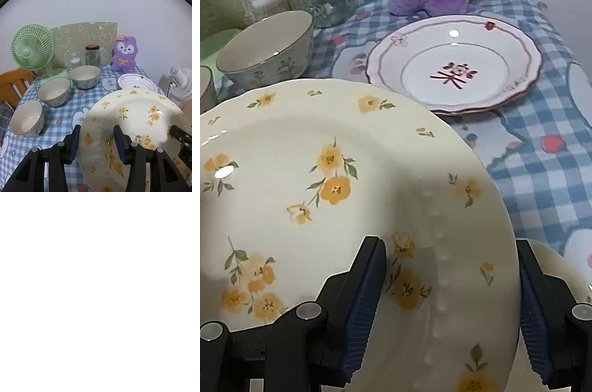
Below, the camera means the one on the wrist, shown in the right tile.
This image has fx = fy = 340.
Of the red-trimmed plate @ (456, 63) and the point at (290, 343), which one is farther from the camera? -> The red-trimmed plate @ (456, 63) lies farther out.
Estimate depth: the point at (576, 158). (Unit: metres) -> It's 0.253 metres away.
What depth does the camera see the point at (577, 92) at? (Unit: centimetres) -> 29.2 centimetres.
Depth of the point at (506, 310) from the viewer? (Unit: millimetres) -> The depth is 93 millimetres.
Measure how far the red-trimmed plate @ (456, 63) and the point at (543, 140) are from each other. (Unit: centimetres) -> About 13.9 centimetres, straight-line.
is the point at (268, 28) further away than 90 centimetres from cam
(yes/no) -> no
